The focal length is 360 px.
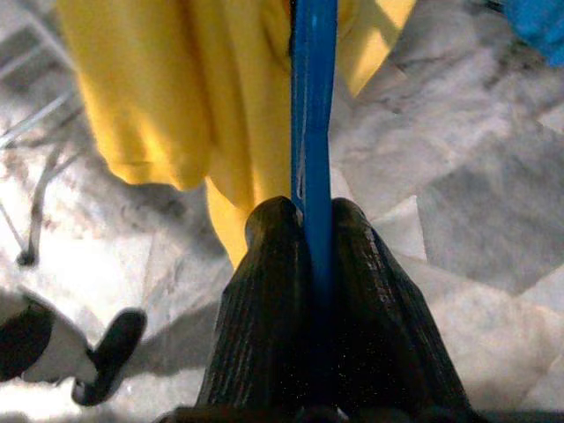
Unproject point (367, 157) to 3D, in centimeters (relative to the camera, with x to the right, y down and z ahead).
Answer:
(21.6, -12.9, 90.2)

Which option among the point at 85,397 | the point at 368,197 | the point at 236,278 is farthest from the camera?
the point at 368,197

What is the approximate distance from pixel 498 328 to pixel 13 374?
0.806 m

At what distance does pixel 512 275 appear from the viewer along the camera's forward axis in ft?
2.495

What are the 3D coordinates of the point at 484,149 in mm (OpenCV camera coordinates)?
(512, -149, 897)

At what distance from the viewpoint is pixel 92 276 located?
2.586 feet

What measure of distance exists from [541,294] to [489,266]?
0.111 metres

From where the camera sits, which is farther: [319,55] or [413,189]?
[413,189]

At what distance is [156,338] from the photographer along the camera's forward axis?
28.63 inches

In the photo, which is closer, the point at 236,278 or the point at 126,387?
the point at 236,278

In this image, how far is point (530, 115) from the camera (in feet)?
3.071

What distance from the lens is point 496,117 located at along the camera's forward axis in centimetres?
93.7

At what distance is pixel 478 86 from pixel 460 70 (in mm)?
74

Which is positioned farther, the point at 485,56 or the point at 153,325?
the point at 485,56

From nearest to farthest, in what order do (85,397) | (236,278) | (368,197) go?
(236,278) → (85,397) → (368,197)

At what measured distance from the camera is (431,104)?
3.169ft

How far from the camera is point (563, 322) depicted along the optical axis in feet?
2.361

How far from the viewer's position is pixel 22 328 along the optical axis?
1.358 feet

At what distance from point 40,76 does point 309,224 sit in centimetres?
129.4

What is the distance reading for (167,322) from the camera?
2.428 feet

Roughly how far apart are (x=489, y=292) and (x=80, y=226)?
0.926m

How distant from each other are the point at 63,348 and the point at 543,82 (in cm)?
125.6

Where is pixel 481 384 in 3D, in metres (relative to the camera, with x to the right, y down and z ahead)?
(0.382, 0.336, 0.680)
